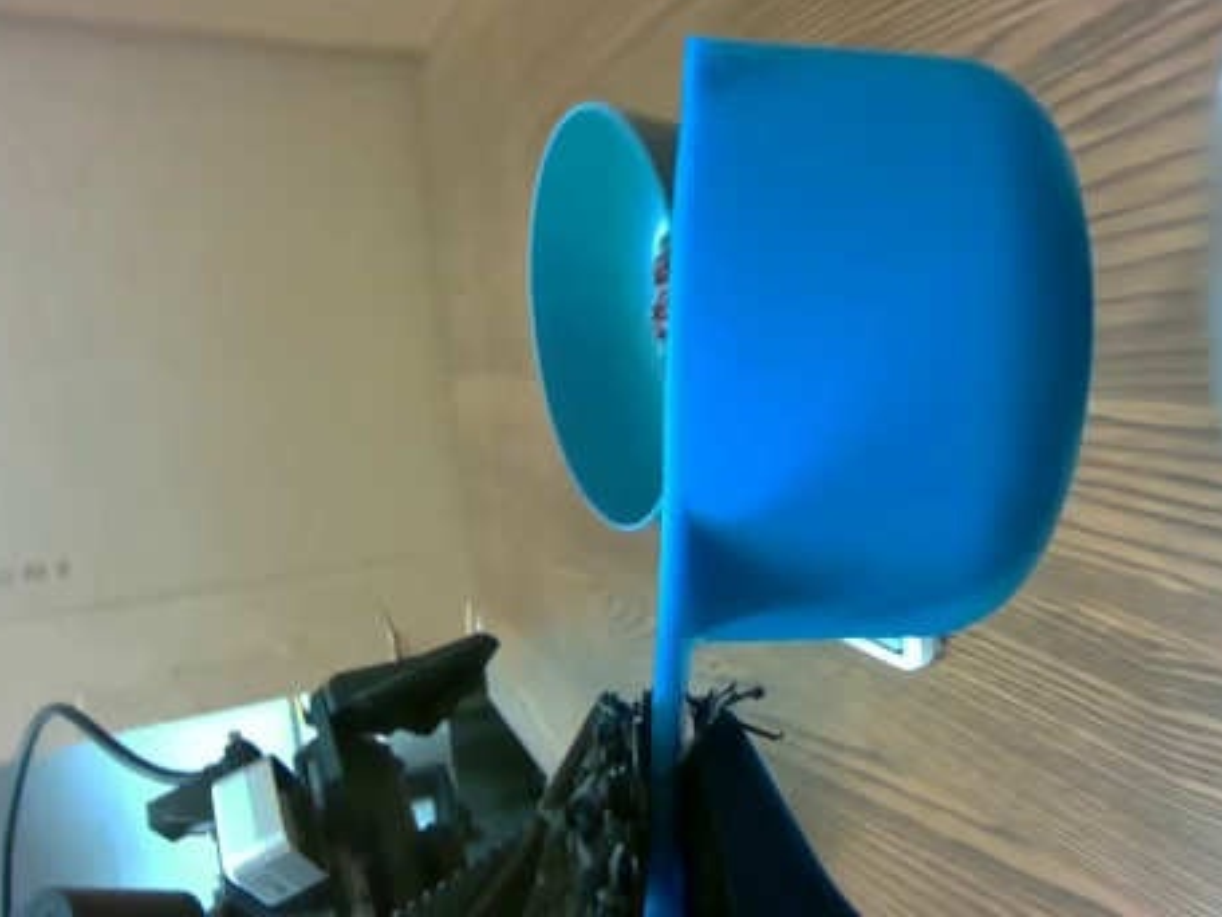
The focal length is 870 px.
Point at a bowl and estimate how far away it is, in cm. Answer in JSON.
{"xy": [601, 194], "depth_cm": 39.3}
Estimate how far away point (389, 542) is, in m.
1.083
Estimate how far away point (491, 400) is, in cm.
93.3
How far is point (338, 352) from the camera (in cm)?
103.0
